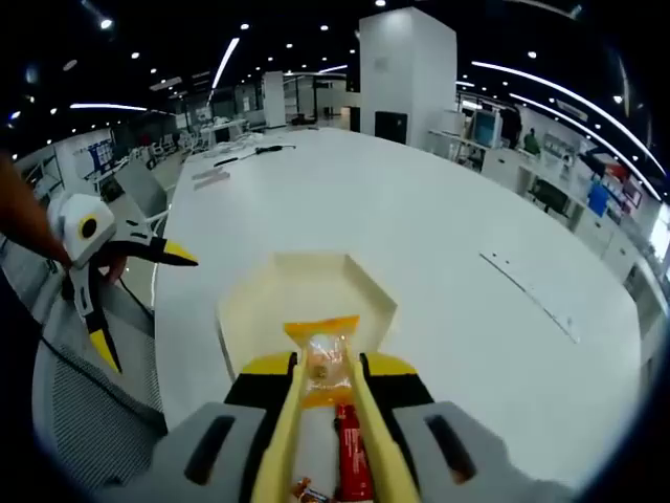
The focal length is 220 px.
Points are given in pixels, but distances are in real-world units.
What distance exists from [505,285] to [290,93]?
22.351 ft

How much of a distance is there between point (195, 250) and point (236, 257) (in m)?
0.11

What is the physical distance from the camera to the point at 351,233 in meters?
0.42

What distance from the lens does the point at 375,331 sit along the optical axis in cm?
24.9

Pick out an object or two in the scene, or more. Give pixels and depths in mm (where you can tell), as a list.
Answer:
- clear-wrapped orange snack packet [326,362]
- cream hexagonal tray [257,303]: 286 mm

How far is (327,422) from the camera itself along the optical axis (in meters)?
0.18

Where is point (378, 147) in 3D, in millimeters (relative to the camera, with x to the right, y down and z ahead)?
(249, -569, 1027)

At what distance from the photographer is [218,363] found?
0.726 feet

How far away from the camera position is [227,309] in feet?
0.84

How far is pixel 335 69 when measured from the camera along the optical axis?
479.9 cm

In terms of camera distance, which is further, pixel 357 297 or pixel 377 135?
pixel 377 135

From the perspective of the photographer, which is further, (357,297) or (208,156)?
(208,156)

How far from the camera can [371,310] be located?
273mm

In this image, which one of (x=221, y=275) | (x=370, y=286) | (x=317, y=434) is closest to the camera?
(x=317, y=434)

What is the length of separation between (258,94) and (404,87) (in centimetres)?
491.8

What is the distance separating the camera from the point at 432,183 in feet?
2.09

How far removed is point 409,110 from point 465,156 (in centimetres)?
143.2

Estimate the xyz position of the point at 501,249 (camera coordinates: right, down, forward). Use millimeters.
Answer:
(379, -15, 378)
